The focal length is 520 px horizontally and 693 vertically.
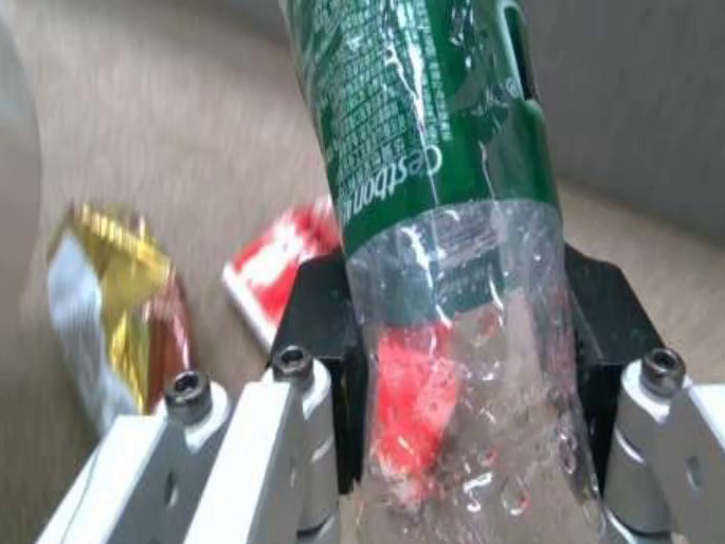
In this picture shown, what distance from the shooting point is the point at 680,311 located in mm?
276

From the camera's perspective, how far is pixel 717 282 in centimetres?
28.4

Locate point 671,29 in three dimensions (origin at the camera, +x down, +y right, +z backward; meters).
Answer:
(-0.090, 0.153, -0.241)

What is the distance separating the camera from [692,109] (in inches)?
9.97

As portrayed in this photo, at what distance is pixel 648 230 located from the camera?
0.990 feet

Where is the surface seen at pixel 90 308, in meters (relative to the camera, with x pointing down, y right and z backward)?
(0.014, -0.141, -0.286)

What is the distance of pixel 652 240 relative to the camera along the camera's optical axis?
299 mm

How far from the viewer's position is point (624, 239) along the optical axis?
0.305 meters

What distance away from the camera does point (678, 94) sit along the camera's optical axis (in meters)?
0.254

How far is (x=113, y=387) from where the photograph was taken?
0.264 meters

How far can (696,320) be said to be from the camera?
0.892ft
